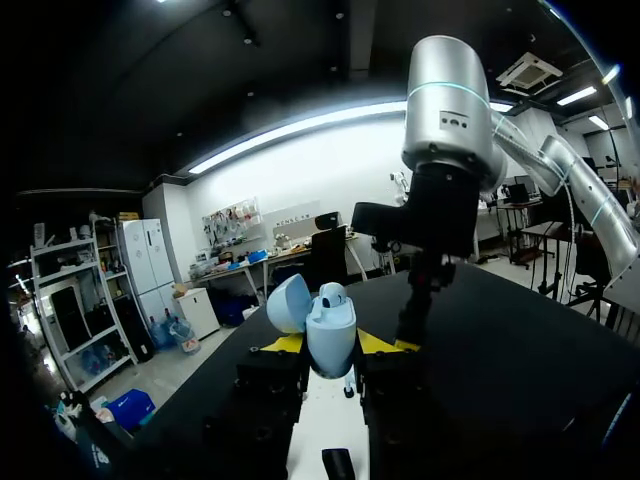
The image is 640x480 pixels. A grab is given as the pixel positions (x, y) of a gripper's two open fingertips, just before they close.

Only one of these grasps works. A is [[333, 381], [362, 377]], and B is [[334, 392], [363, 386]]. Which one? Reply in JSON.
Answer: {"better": "B", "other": "misses"}

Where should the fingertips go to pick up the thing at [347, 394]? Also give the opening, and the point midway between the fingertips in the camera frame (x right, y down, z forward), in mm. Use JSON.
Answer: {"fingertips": [[336, 391], [362, 387]], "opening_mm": 32, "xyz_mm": [18, 167, 217]}

